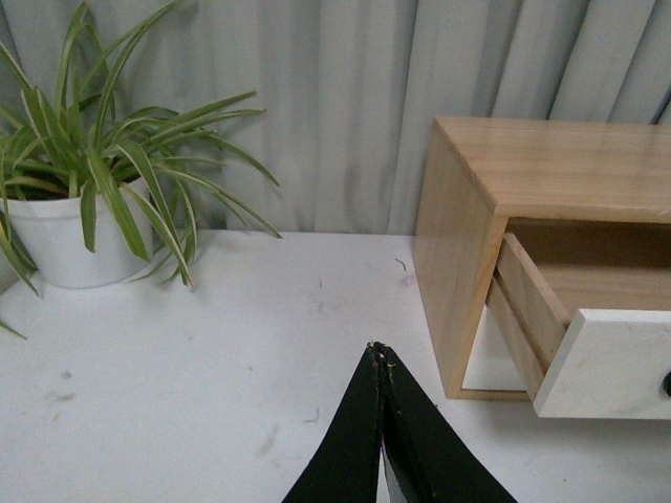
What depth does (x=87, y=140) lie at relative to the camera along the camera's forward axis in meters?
0.53

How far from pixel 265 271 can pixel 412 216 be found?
0.25 m

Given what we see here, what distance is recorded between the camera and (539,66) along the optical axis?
0.53 meters

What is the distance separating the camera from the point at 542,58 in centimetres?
52.7

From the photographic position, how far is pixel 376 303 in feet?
1.77

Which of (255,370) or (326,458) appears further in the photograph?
(255,370)

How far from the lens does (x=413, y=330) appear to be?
1.628 ft

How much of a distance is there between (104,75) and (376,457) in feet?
2.08

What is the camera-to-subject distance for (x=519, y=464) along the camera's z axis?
0.35 m

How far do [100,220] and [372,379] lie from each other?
49.4 centimetres

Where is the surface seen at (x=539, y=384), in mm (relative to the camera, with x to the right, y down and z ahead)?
(123, 76, 251)

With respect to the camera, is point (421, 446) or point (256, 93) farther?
point (256, 93)

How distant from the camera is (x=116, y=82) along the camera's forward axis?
56.1 cm

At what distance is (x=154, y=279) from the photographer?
1.841 feet

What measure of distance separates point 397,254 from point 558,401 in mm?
414

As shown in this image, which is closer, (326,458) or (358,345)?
(326,458)

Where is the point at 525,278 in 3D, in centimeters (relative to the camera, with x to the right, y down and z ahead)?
(12.7, 1.4, 27.7)
